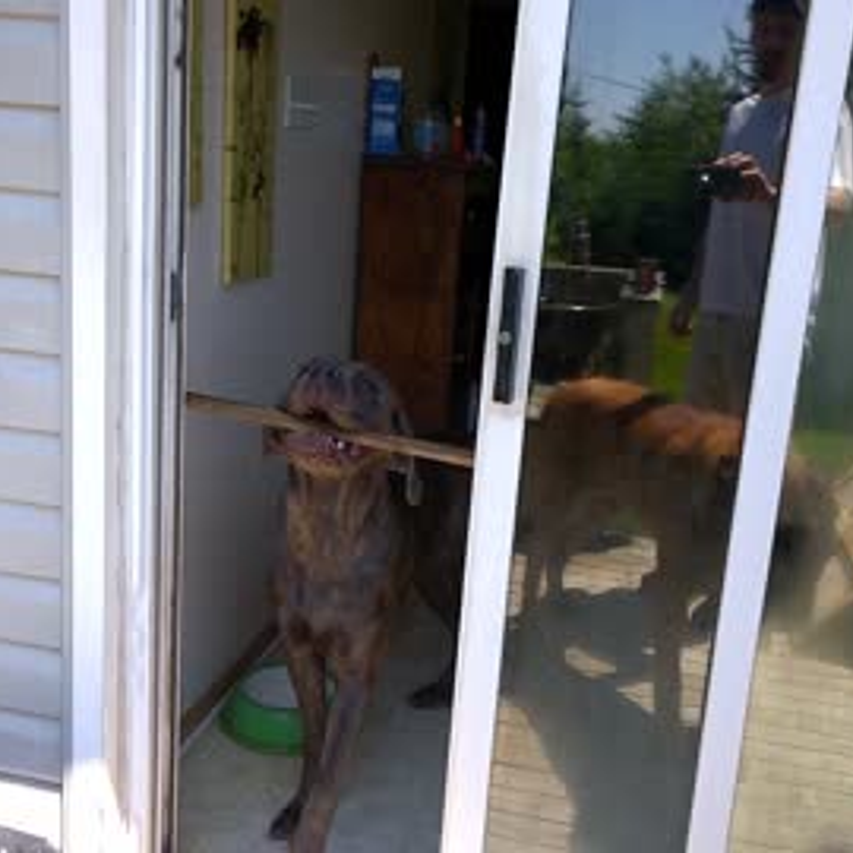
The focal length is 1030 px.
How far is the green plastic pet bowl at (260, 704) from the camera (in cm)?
256.3
